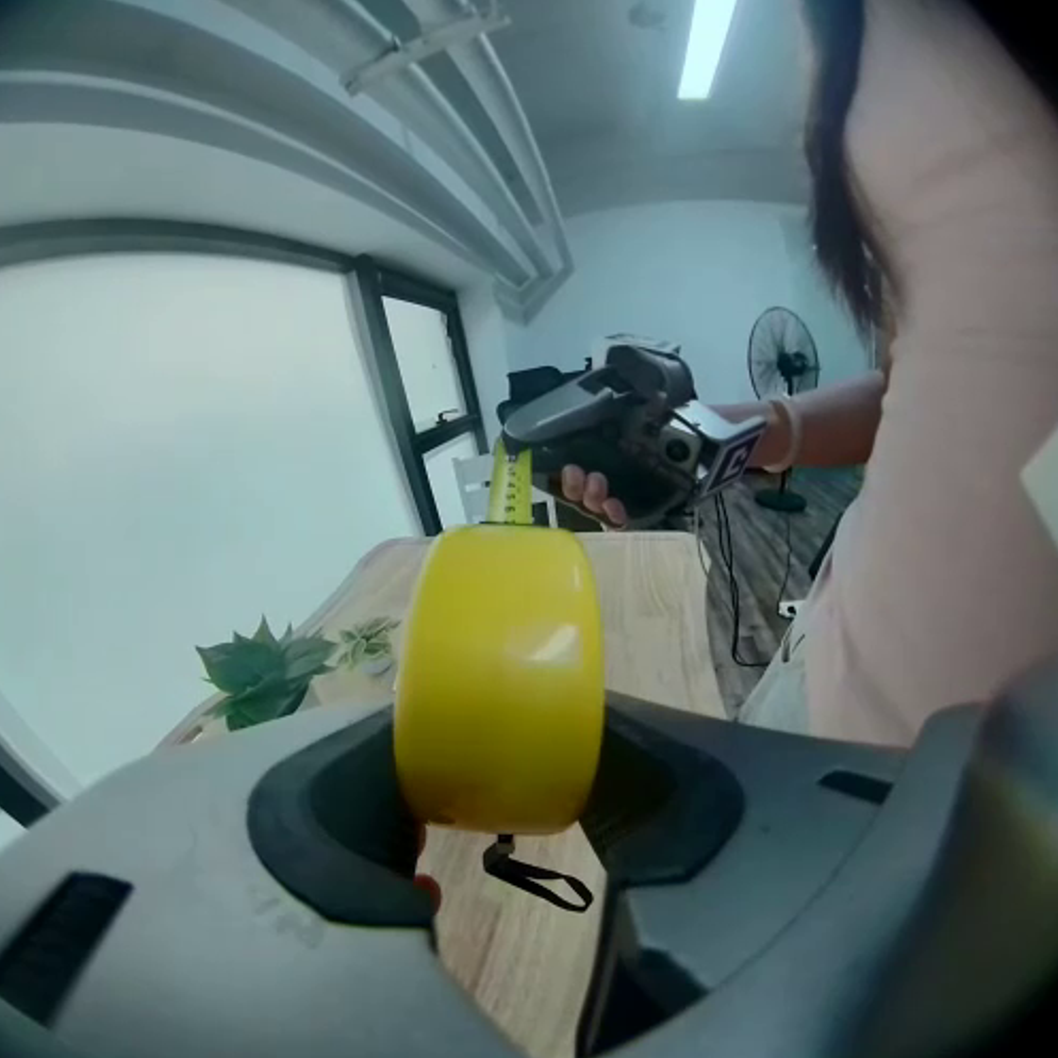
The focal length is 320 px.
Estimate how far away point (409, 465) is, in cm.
142.8
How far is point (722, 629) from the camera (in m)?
1.20
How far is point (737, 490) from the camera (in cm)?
230.7
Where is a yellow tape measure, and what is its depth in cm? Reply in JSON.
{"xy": [503, 660], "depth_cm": 6.7}
